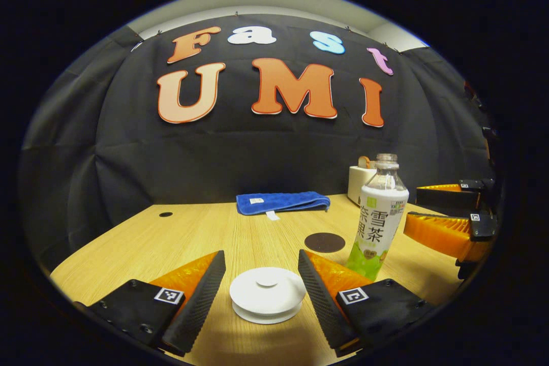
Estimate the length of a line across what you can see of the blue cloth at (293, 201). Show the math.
Physical size ≈ 35.8 cm
Endpoints: (237, 205), (329, 199)
Apparent size = √((329 - 237)² + (205 - 199)²) = 92 px
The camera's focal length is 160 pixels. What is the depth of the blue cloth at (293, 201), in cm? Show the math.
Distance = focal length × physical size / apparent size = 160 × 35.8 / 92 = 62.3 cm
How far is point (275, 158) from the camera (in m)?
0.65
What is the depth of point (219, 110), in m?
0.56
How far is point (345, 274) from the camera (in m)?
0.09
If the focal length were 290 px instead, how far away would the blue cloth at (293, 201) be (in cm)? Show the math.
Distance = focal length × physical size / apparent size = 290 × 35.8 / 92 = 112.8 cm
